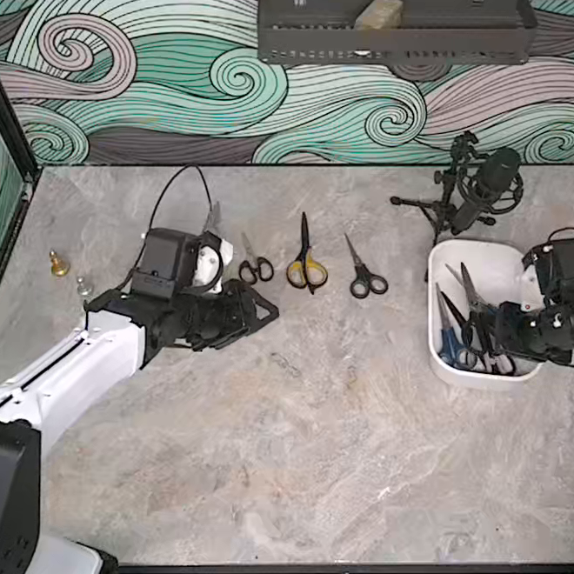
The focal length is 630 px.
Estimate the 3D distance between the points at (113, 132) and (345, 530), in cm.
80.1
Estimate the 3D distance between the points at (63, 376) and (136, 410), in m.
0.42
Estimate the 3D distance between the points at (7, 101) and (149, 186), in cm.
29.3
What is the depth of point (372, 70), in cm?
114.3
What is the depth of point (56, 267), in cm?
106.7
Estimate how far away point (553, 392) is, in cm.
93.8
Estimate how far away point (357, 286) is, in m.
1.06
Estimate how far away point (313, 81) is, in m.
1.13
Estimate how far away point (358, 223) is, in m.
1.16
